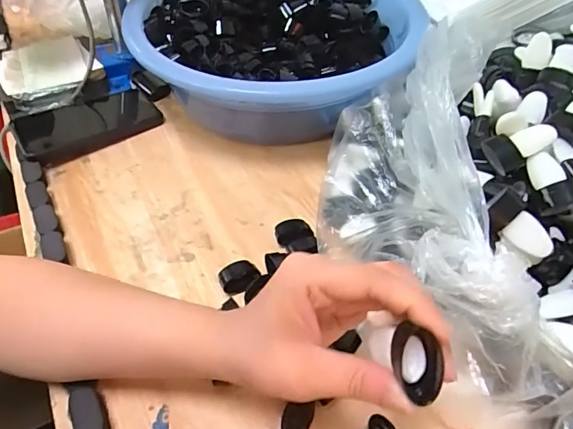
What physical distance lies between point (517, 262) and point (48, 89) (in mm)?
514

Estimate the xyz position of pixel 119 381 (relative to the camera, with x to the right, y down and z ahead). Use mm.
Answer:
(-125, 123, 330)

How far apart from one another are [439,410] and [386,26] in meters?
0.457

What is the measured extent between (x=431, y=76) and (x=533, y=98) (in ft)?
0.335

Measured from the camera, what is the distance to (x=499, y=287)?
247 millimetres

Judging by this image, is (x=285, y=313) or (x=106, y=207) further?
(x=106, y=207)

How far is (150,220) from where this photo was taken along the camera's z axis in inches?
16.86

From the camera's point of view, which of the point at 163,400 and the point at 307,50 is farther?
the point at 307,50

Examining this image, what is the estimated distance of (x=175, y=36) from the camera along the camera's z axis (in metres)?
0.496

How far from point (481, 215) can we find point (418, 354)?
119 millimetres

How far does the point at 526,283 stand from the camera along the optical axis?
0.249 meters

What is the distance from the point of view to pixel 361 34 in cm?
55.6

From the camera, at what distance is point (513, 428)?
0.314m

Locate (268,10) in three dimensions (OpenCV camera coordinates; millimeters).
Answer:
(-25, -282, 589)

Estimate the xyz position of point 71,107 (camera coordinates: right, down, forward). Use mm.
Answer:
(-264, -132, 517)

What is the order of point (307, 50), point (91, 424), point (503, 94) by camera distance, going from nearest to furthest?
point (91, 424)
point (503, 94)
point (307, 50)

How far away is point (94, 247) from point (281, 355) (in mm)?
255

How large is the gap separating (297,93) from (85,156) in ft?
0.825

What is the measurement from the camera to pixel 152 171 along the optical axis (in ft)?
1.569

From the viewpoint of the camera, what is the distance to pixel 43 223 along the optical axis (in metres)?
0.391

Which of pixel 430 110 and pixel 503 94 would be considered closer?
pixel 430 110

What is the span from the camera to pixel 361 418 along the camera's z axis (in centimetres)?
32.0

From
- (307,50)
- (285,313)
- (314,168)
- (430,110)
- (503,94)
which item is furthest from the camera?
(307,50)
